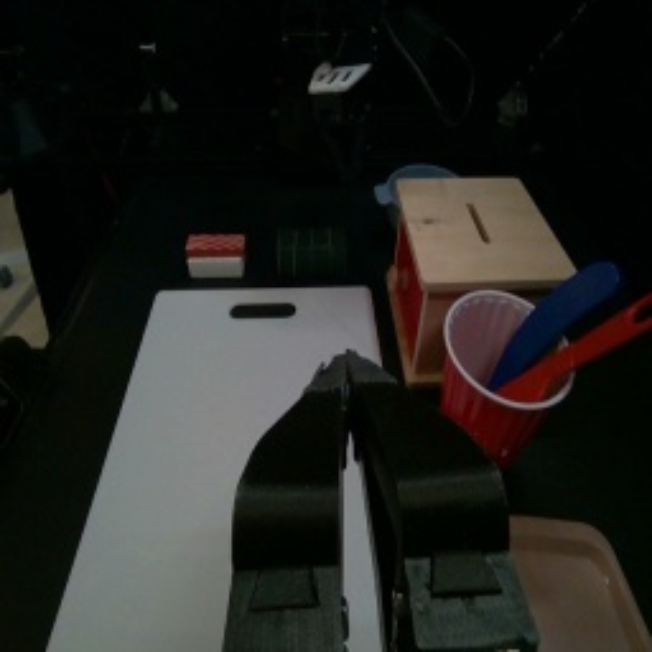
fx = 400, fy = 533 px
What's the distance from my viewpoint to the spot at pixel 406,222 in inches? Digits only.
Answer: 17.4
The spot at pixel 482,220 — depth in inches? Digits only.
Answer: 17.4
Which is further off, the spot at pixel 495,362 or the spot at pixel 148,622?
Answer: spot at pixel 495,362
